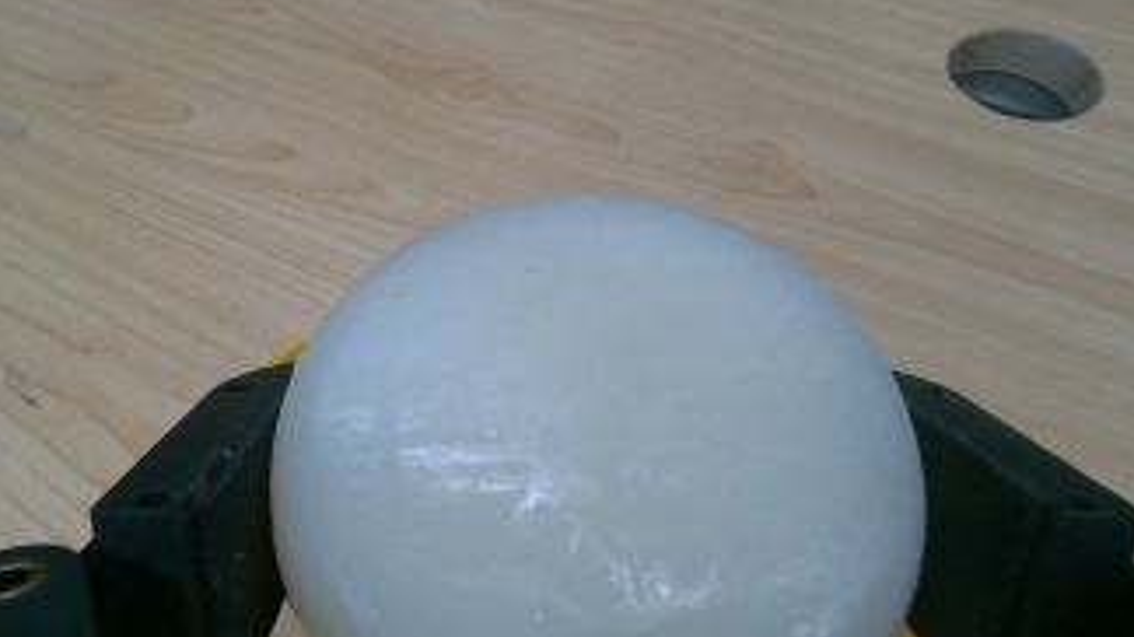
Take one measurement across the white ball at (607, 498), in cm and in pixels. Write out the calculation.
Actual size ≈ 6.3 cm
Endpoints: (274, 498), (922, 498)
Apparent size = 922 − 274 = 648 px
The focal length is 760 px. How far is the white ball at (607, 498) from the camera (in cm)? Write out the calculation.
Distance from the camera = focal length × actual size ÷ apparent size = 760 × 6.3 ÷ 648 = 7.4 cm
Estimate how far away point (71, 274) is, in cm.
24.1
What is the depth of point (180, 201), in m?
0.26
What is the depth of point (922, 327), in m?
0.21
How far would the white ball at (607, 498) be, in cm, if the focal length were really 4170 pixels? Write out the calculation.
Distance from the camera = focal length × actual size ÷ apparent size = 4170 × 6.3 ÷ 648 = 40.5 cm
